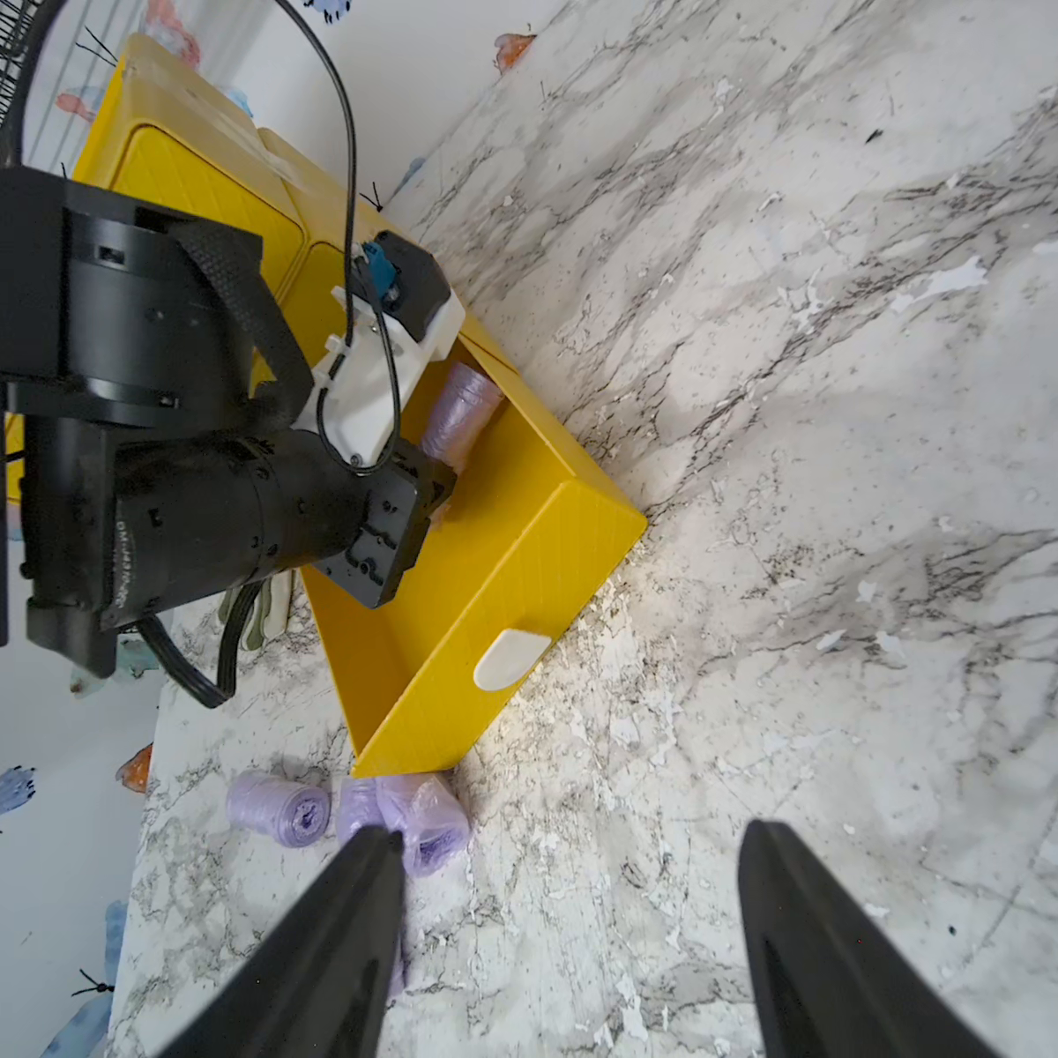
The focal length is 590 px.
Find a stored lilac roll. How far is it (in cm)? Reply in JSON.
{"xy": [423, 809], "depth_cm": 30.5}
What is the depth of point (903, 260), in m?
0.250
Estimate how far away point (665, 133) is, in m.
0.363
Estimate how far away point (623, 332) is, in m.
0.345
